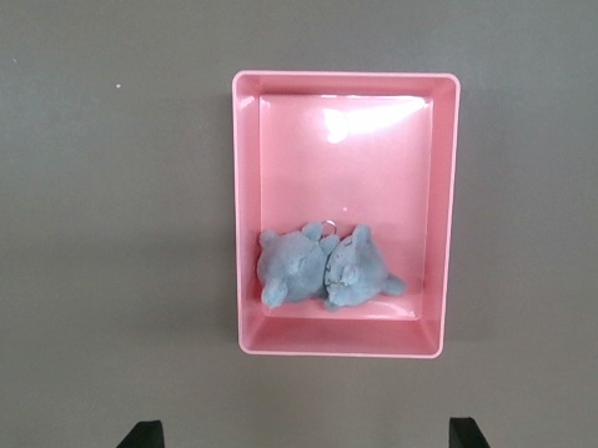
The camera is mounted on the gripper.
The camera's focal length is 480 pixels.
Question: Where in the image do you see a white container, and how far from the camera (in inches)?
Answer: I don't see any white container in this image.

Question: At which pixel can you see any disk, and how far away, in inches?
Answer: I can't spot any disk.

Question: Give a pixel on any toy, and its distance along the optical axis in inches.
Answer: column 317, row 270, 23 in

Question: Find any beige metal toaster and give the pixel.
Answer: The camera can't see the beige metal toaster from here.

